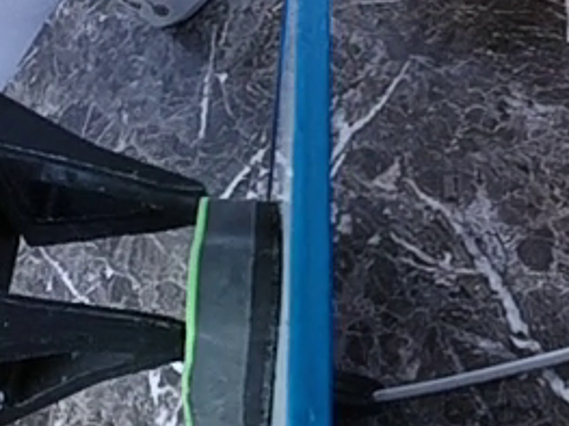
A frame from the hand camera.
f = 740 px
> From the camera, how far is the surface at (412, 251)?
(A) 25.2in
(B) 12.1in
(B)
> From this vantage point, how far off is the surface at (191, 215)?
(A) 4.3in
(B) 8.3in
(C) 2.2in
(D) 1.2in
(B)
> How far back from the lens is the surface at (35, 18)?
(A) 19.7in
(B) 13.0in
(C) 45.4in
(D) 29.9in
(D)
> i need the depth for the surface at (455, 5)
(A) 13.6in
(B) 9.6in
(A)
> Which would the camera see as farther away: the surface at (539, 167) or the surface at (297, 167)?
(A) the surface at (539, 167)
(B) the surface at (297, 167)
(A)
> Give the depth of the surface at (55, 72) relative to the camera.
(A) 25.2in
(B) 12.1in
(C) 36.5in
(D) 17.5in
(A)
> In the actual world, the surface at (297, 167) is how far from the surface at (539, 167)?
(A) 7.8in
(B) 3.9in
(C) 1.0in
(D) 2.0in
(A)
